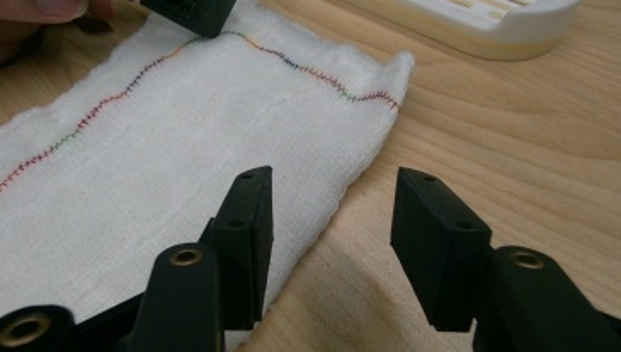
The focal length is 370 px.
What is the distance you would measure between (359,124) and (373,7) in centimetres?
9.9

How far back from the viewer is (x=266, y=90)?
163 mm

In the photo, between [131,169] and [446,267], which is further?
[131,169]

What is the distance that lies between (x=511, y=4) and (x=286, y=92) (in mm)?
126

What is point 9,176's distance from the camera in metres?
0.15

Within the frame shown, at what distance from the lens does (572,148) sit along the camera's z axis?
0.15 meters

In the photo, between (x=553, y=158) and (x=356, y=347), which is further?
(x=553, y=158)

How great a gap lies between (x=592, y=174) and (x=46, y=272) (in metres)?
0.20

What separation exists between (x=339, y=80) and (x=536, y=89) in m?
0.09

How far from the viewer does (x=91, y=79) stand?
0.18 m

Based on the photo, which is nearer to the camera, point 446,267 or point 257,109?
point 446,267

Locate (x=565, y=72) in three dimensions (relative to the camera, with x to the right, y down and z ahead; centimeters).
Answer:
(12.0, -4.9, 17.6)

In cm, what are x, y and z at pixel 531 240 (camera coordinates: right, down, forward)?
(7.6, 2.2, 12.8)

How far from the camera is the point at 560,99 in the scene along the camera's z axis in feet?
0.55

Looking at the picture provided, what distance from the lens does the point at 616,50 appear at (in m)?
0.18

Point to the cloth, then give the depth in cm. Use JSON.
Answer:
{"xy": [155, 152], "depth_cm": 15.0}

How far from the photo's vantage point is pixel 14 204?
13.8cm

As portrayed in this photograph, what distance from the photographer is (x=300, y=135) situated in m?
0.15
